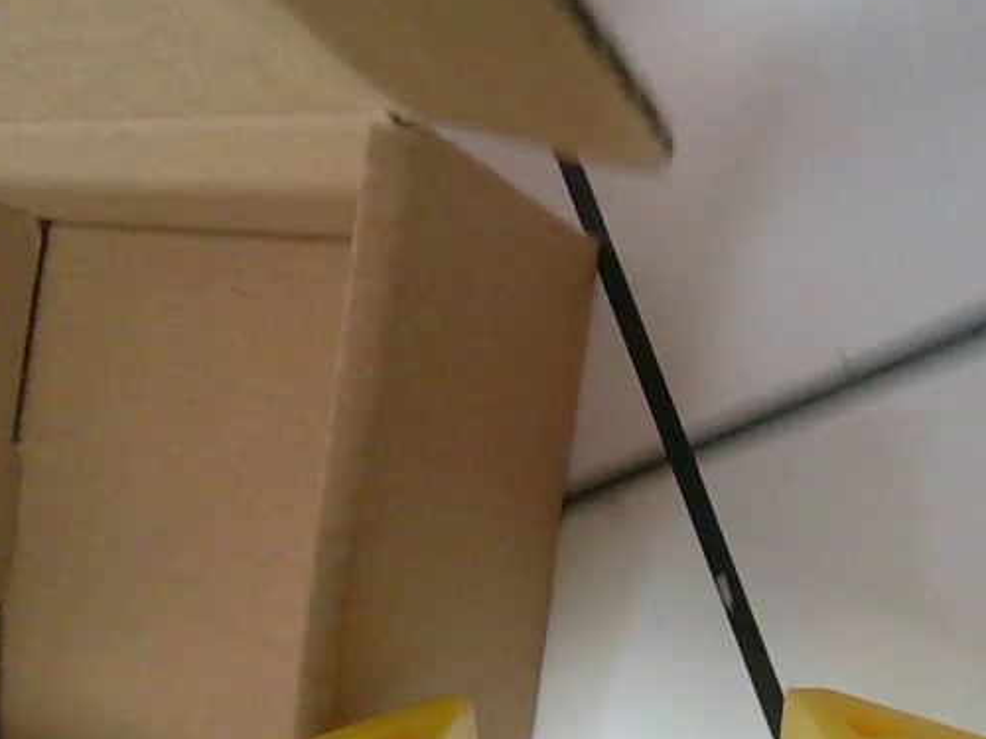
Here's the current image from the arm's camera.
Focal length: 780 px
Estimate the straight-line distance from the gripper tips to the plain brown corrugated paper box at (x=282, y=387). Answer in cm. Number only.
10.0
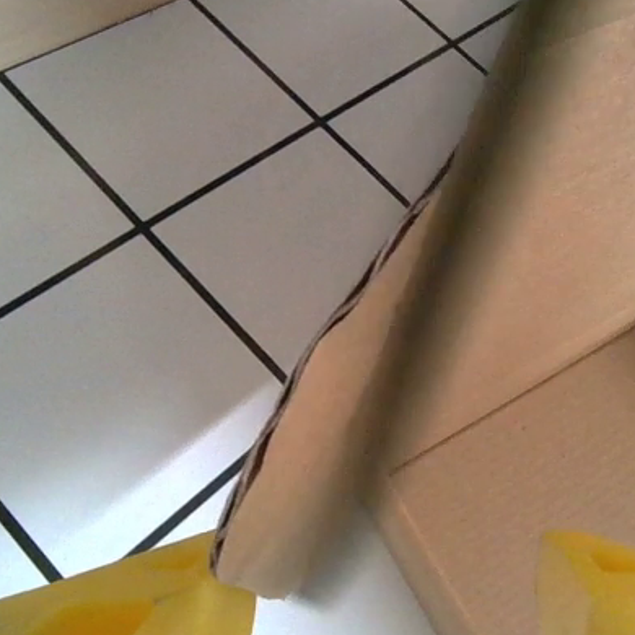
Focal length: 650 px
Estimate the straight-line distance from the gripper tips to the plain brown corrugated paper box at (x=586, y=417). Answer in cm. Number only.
19.3
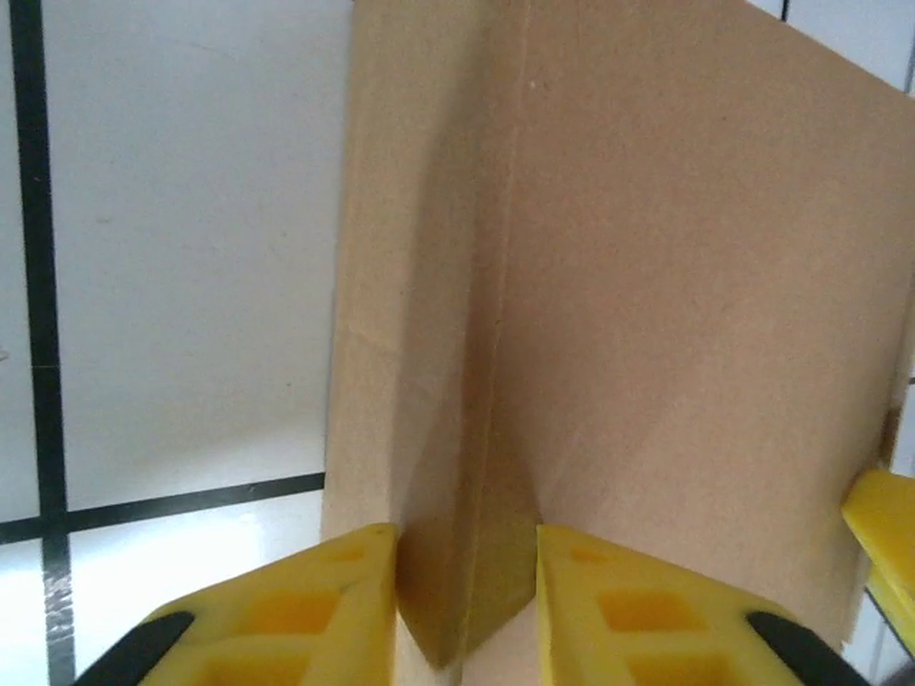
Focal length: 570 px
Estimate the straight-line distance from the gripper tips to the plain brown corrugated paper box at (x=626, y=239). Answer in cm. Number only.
5.7
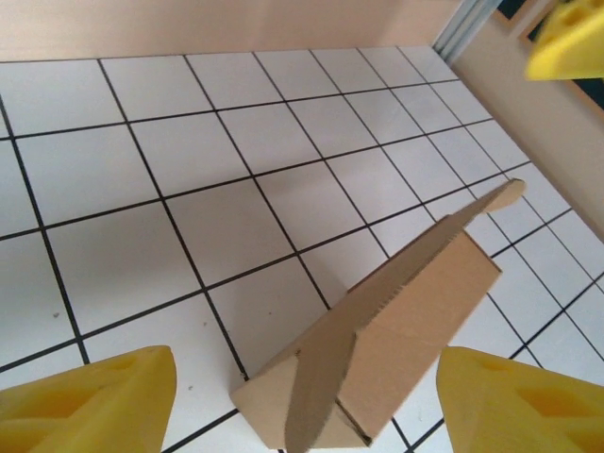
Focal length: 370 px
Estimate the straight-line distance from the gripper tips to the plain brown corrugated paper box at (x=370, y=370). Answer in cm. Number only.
9.7
